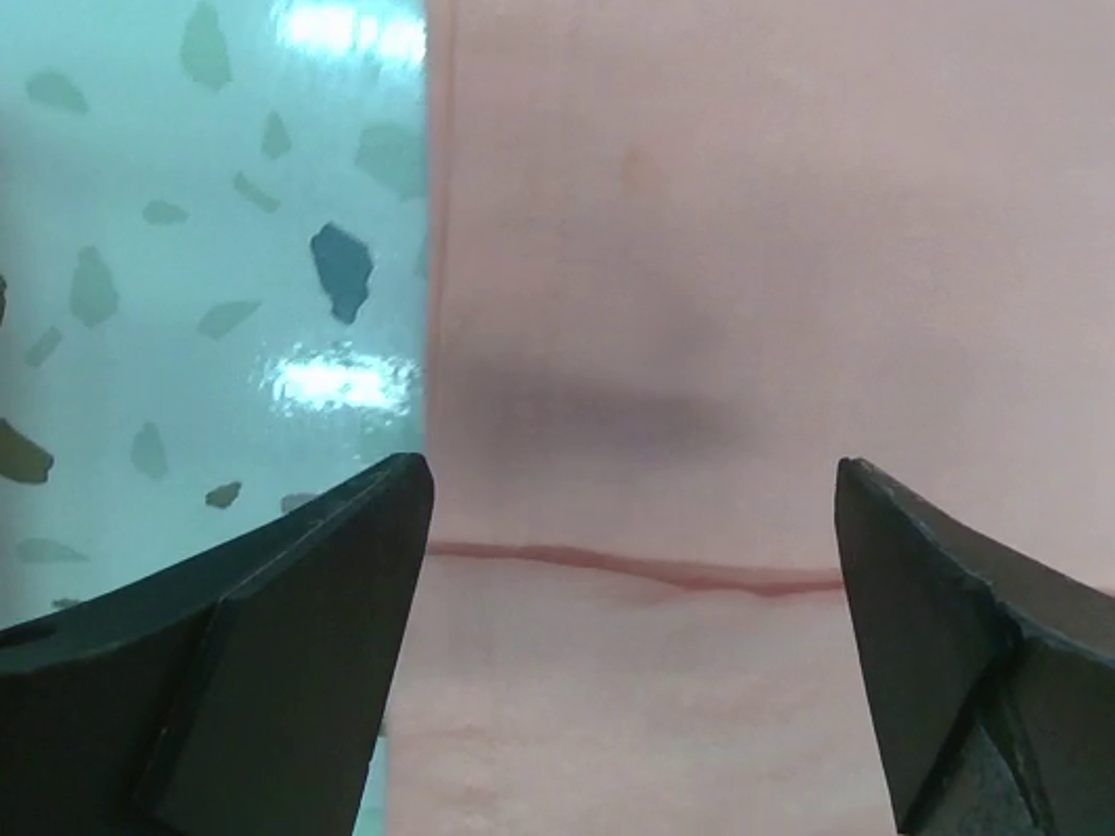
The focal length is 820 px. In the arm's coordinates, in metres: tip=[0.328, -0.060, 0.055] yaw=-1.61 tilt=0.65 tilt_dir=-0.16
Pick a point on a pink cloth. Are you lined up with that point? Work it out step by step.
Pink cloth: at (902, 149)
Spot straight below the gripper: (620, 403)
Gap right in the picture ≈ 0.066 m
Gap up in the picture ≈ 0.060 m
Picture right, in the arm's axes = (cos(yaw), sin(yaw)) = (cos(-1.61), sin(-1.61)) = (-0.039, -0.999)
Picture up, in the arm's axes = (-sin(yaw), cos(yaw)) = (0.999, -0.039)
Move = gap right × picture right + gap up × picture up = 0.066 × (-0.039, -0.999) + 0.060 × (0.999, -0.039) = (0.057, -0.068) m
New position = tip + move = (0.328, -0.060) + (0.057, -0.068) = (0.385, -0.128) m
Distance to move = √(0.057² + (-0.068)²) = 0.089 m
Lined up (within 0.02 m)? 0.089 ≥ 0.02, so no
